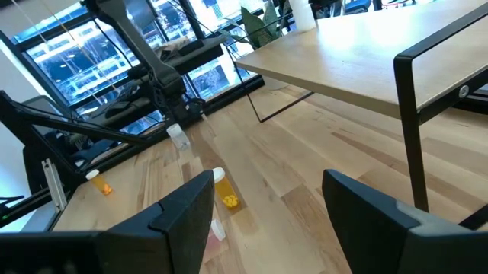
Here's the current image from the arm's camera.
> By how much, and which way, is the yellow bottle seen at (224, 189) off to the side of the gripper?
0.045 m to the left
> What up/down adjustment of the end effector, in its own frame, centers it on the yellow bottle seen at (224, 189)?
0.132 m down
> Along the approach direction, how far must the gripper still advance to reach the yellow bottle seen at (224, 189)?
approximately 0.199 m
